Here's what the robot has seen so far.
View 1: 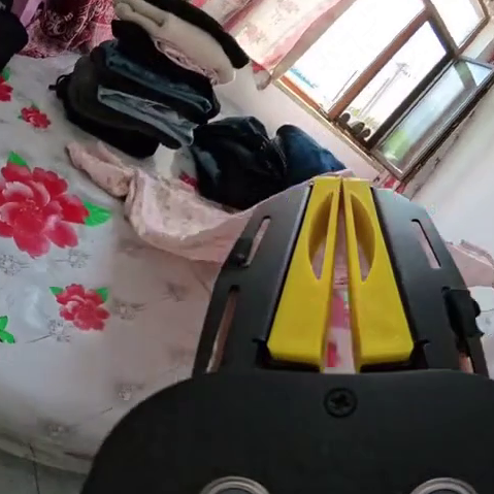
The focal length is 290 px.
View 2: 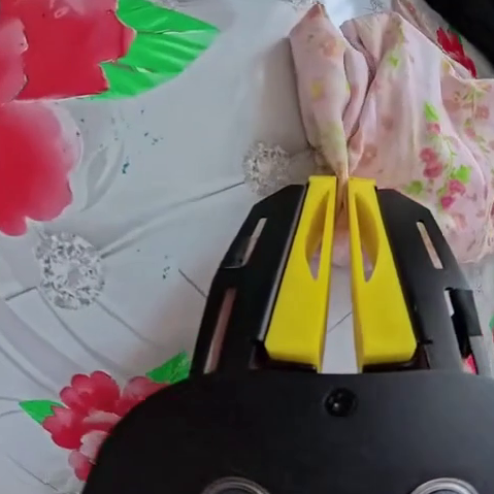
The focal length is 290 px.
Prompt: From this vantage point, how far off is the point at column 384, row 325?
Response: 0.07 meters

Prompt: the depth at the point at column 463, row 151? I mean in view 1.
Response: 2.20 meters

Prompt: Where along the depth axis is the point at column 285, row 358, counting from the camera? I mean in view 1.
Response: 0.07 meters

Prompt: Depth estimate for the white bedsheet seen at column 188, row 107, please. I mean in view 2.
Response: 0.16 meters

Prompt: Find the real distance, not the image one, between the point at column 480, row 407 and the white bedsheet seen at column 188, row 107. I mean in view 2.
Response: 0.18 meters

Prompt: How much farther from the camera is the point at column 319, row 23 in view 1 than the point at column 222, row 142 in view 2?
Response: 1.54 meters

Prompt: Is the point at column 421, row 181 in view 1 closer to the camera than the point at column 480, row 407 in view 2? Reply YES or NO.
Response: NO

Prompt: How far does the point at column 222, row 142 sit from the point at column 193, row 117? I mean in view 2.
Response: 0.02 meters

